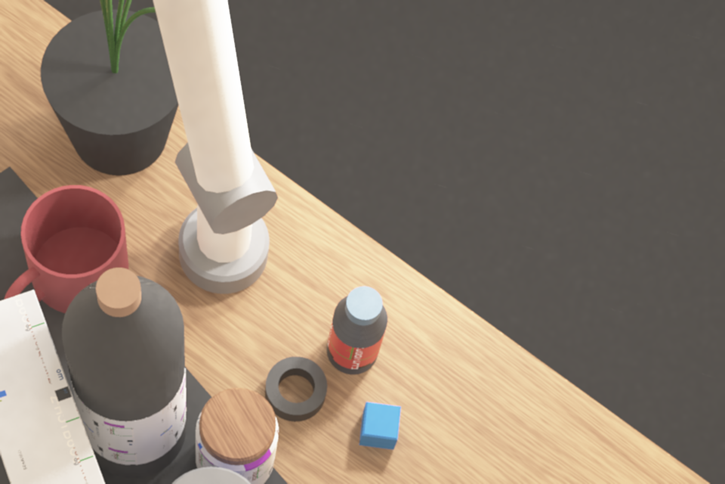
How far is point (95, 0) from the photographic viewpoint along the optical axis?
8.146 ft

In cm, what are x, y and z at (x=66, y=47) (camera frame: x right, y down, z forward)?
(-25.9, -17.0, 135.0)

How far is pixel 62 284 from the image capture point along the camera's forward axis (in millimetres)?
1307

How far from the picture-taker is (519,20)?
2.547 meters

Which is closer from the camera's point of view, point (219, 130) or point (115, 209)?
point (219, 130)

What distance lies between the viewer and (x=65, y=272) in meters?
1.378

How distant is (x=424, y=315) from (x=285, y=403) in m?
0.158

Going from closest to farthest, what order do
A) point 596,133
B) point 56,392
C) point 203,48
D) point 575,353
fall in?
1. point 203,48
2. point 56,392
3. point 575,353
4. point 596,133

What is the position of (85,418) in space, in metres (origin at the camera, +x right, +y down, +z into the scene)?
(-0.217, 0.138, 1.209)

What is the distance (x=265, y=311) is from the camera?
54.62 inches

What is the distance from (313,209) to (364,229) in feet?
3.037

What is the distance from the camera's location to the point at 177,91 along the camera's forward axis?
3.599ft

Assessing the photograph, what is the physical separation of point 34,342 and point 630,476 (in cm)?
54.1

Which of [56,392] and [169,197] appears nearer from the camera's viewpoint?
[56,392]

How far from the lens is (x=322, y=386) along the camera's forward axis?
1343mm

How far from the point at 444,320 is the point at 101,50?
389 millimetres

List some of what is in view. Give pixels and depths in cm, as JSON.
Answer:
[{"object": "block", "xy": [380, 426], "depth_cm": 132.1}]

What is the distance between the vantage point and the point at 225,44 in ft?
3.394
